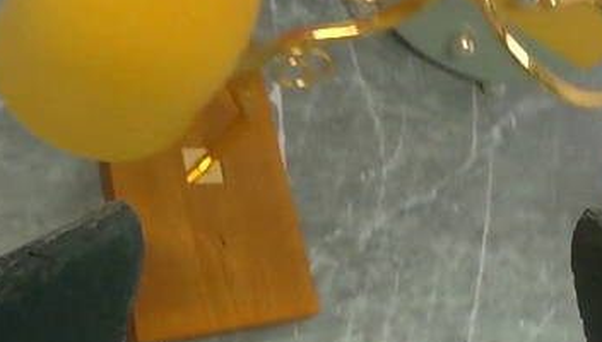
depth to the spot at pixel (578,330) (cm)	62.7
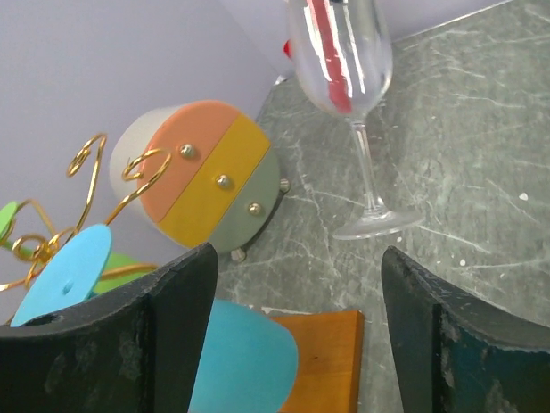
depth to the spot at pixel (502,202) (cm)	43.6
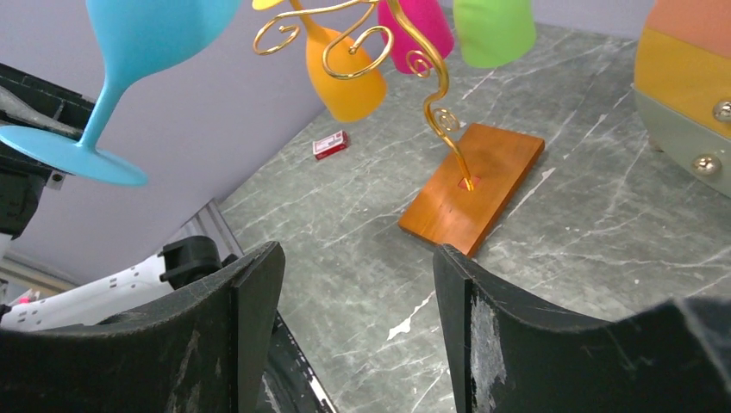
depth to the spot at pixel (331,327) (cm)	52.4
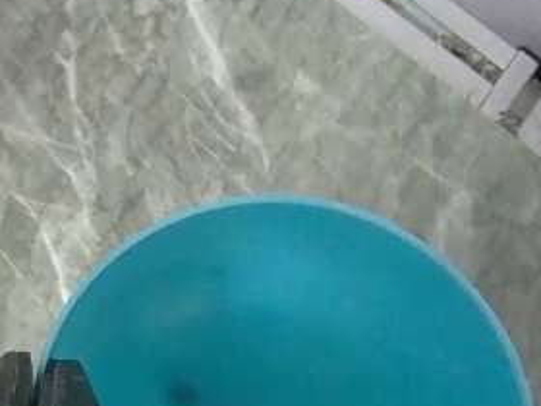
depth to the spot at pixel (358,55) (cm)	34.3
